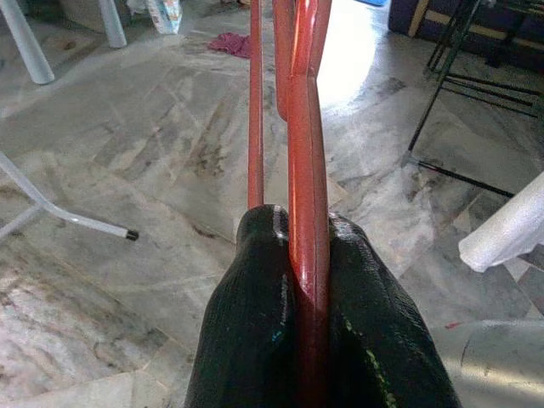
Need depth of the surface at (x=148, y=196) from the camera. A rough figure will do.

106 centimetres

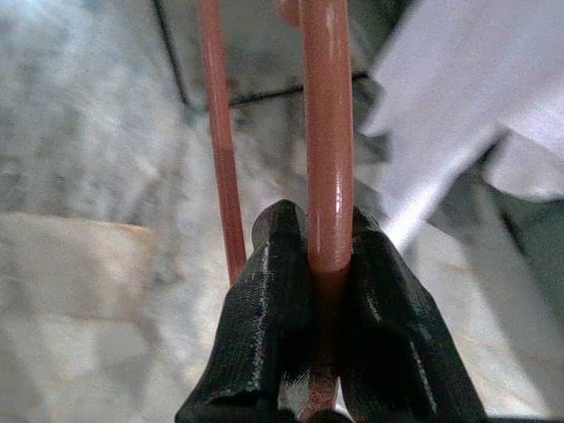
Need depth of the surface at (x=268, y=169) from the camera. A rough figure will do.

86 centimetres

